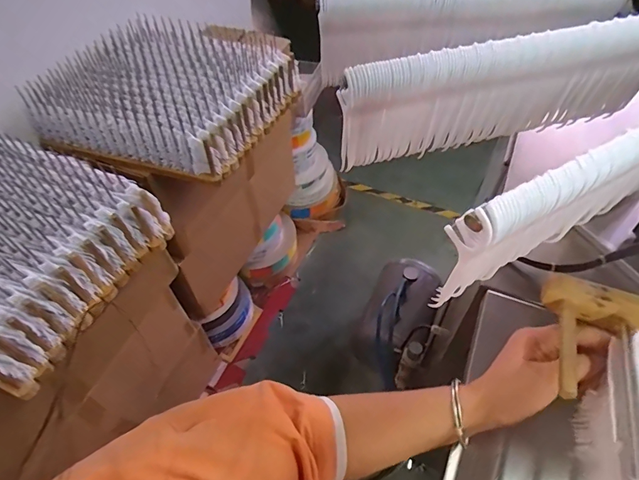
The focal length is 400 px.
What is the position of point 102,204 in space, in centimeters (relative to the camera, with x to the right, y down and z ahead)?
(-36.2, -5.9, 66.0)

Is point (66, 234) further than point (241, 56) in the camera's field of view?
No

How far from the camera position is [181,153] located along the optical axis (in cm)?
82.3

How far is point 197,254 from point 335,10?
1054 millimetres

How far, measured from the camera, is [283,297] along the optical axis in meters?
1.621

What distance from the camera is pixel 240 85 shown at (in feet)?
2.996

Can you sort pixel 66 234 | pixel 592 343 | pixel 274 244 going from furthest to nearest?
pixel 274 244, pixel 66 234, pixel 592 343

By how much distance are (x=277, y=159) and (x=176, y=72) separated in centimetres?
48.2

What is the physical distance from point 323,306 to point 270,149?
25.99 inches

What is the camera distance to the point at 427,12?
288mm

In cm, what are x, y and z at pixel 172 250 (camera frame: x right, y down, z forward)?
(-39.2, 2.8, 105.9)

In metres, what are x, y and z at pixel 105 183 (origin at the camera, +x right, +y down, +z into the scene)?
(-0.371, -0.098, 0.688)

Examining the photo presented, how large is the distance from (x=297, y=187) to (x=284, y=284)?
0.415 meters

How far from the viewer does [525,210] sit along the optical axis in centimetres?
15.1

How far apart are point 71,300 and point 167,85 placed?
0.544m

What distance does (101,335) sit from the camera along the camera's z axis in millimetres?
876

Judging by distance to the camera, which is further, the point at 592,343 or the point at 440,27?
the point at 592,343

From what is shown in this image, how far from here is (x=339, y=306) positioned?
1580mm

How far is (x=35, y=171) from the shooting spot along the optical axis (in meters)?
0.705

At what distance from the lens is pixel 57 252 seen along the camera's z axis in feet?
1.963

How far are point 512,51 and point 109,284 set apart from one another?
2.161 ft

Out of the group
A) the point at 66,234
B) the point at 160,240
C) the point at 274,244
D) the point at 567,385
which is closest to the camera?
the point at 567,385
